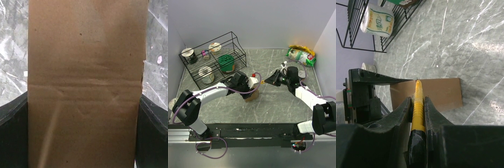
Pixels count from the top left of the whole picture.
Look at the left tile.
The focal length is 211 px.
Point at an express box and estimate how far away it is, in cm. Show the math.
Location: (87, 44)
Endpoints: (27, 78), (141, 81)
Span in the image = sqrt((141 - 27)^2 + (81 - 78)^2) = 114 px
Actual span: about 6.0 cm
Distance from the camera = focal length * actual span / span in the image = 211 * 6.0 / 114 = 11.1 cm
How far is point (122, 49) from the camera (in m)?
0.11
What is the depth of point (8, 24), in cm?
21.9
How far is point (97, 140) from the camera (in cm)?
11.5
